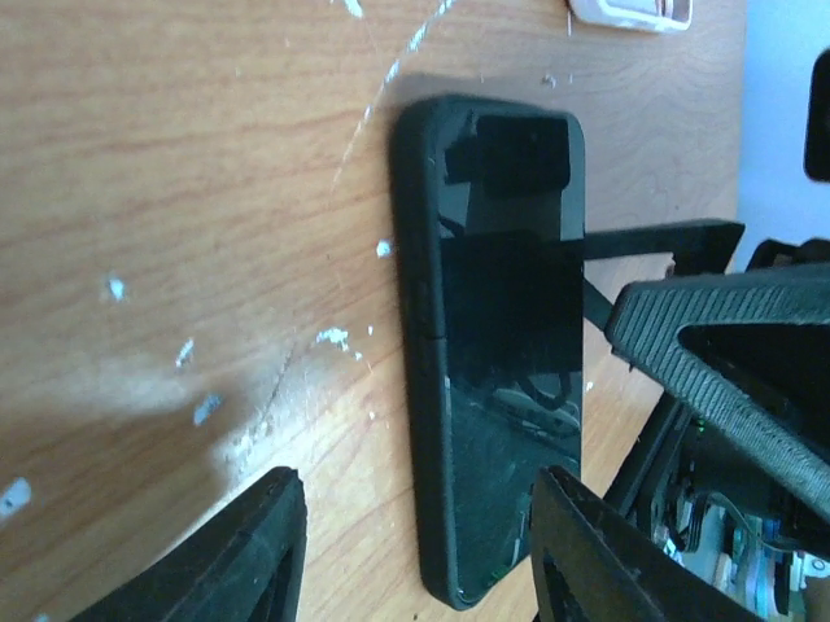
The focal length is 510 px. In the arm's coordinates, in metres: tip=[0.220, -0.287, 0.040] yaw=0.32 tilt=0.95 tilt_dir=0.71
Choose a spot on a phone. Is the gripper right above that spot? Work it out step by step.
Phone: at (488, 174)
Spot straight below the gripper: (305, 456)
Error right in the picture ≈ 0.053 m
Error up in the picture ≈ 0.067 m
Picture right, in the arm's axes = (cos(yaw), sin(yaw)) = (cos(0.32), sin(0.32)) = (0.949, 0.315)
Picture up, in the arm's axes = (-sin(yaw), cos(yaw)) = (-0.315, 0.949)
Move = error right × picture right + error up × picture up = 0.053 × (0.949, 0.315) + 0.067 × (-0.315, 0.949) = (0.029, 0.080) m
Goal = tip + move = (0.220, -0.287) + (0.029, 0.080) = (0.249, -0.207) m
Length of the move = √(0.029² + 0.080²) = 0.085 m
Lined up (within 0.02 m)? 0.085 ≥ 0.02, so no
